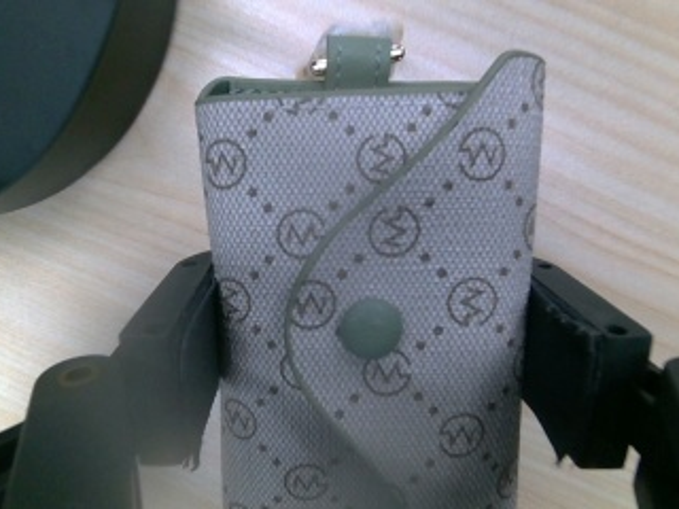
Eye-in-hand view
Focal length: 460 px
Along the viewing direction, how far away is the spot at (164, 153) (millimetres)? Roughly 133 millimeters.
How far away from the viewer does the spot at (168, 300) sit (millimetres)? Maybe 77 millimeters.
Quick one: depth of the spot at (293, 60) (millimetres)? Maybe 128 millimeters.
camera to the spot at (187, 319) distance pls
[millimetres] Close to 73 millimeters.
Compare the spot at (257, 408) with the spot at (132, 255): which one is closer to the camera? The spot at (257, 408) is closest.
